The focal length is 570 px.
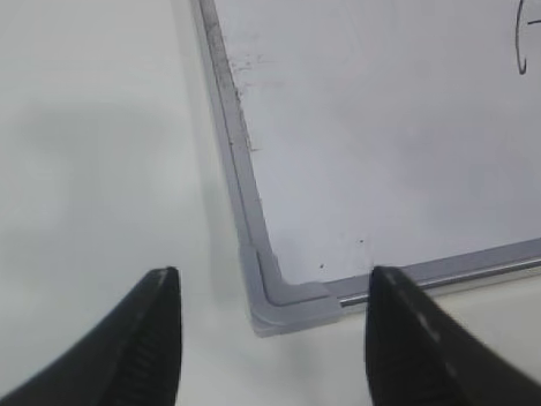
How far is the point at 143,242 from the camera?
0.34 m

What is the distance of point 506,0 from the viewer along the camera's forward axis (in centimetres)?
42.6

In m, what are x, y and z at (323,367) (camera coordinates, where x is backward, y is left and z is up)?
(-0.309, -0.028, -0.086)

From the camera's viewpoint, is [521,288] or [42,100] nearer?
[521,288]

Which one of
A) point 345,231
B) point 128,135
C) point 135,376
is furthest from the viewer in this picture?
point 128,135

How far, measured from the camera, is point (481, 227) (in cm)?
33.9

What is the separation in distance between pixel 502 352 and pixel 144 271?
20.3cm

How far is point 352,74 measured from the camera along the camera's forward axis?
1.301ft

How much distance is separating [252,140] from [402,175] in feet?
0.33

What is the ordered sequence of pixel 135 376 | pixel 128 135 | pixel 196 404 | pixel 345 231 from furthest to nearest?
pixel 128 135 > pixel 345 231 > pixel 196 404 > pixel 135 376

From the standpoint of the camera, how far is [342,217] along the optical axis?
344 mm

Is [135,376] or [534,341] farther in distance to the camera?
[534,341]

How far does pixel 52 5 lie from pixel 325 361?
1.133 feet

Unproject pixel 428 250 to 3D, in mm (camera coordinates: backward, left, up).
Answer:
(-333, -91, -27)

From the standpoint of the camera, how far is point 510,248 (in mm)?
332

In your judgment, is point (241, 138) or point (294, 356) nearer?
point (294, 356)

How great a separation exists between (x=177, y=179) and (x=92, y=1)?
0.19 meters

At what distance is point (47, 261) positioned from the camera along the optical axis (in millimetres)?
341

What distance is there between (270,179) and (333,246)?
5.9 cm

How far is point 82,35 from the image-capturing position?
1.408 ft

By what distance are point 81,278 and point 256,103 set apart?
0.524 feet

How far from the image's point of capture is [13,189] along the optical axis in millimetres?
365

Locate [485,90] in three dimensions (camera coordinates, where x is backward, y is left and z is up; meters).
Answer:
(-0.386, -0.146, 0.077)
